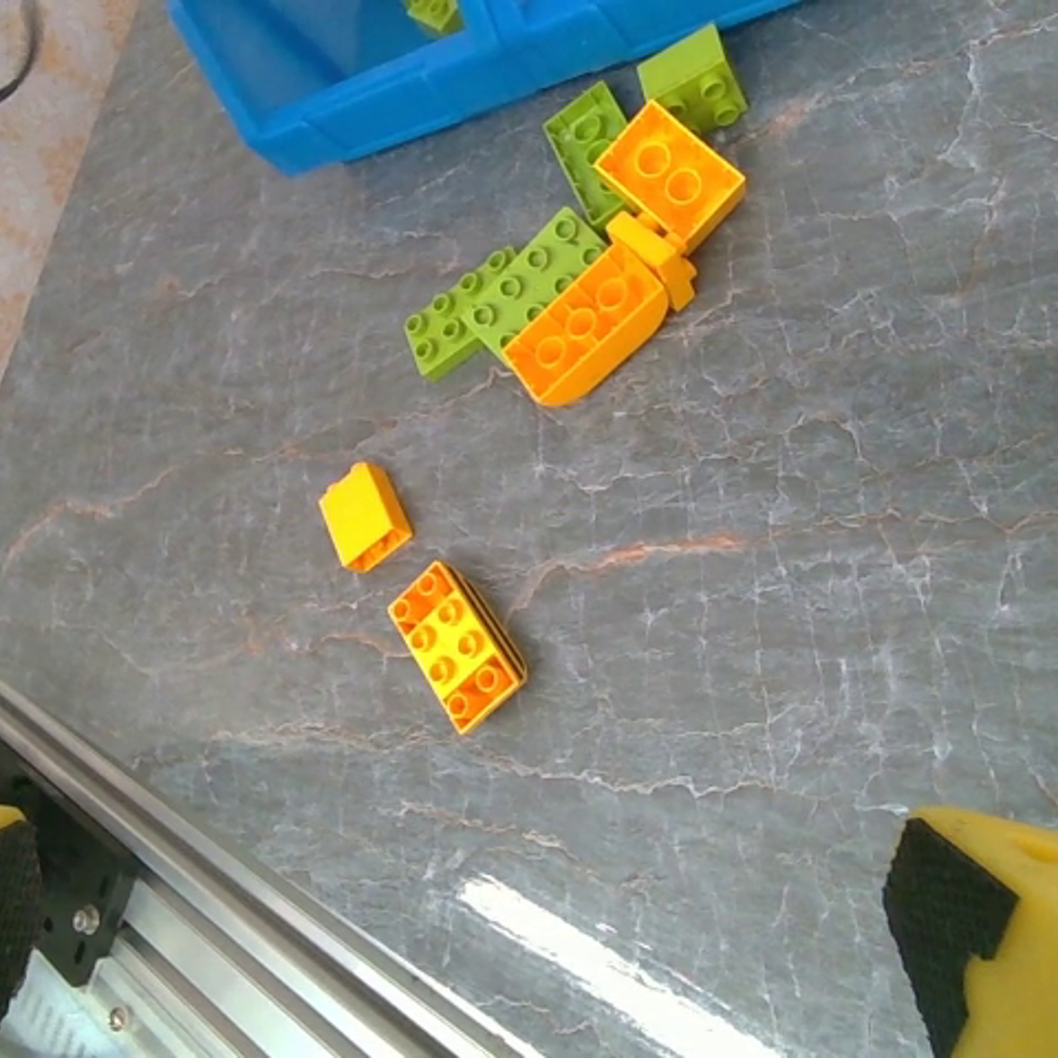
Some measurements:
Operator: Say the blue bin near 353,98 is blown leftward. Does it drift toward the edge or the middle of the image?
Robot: the edge
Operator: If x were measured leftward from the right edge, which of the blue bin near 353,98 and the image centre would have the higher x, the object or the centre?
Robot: the object
